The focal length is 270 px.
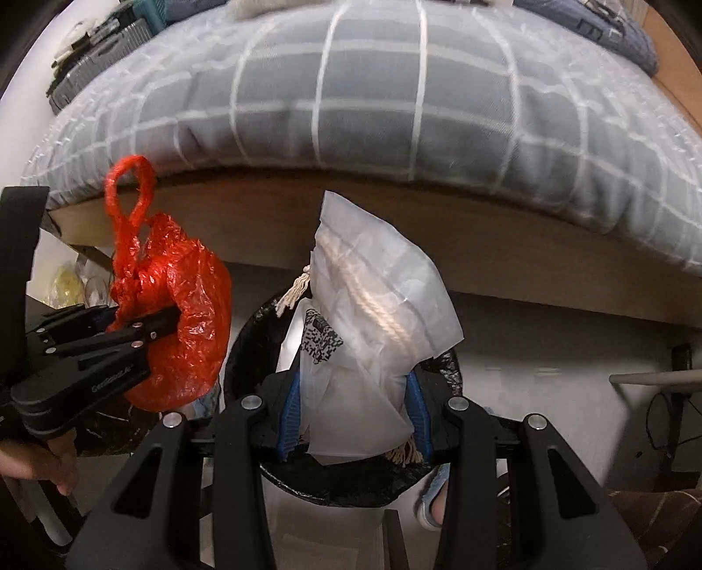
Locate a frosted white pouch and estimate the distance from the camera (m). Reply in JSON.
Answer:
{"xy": [373, 298], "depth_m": 0.103}

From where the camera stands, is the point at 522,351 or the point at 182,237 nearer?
the point at 182,237

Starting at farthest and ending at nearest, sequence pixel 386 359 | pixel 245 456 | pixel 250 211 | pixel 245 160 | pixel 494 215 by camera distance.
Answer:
pixel 250 211 > pixel 494 215 > pixel 245 160 > pixel 386 359 > pixel 245 456

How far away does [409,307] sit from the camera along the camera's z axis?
9.8cm

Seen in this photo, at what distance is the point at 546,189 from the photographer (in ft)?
0.384

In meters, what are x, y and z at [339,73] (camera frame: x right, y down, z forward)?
(-0.009, -0.104, 0.102)

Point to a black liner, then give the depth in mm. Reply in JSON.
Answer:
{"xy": [342, 487], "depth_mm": 254}

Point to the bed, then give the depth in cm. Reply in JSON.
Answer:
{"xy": [373, 110], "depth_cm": 10.8}

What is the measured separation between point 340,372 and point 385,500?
24.5 centimetres

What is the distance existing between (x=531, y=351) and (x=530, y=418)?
568 millimetres

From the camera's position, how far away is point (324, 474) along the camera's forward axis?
0.281 metres

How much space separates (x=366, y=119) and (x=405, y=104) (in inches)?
0.78

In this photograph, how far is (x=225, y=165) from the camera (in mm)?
152

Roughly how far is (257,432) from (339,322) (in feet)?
0.183

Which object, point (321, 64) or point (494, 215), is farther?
point (494, 215)

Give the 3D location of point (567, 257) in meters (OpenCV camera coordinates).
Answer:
(0.198, -0.027, 0.196)

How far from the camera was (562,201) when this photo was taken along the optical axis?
0.120 m

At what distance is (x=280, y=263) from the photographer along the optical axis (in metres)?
0.336

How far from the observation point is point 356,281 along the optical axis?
0.107 metres

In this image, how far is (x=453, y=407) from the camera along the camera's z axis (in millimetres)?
72
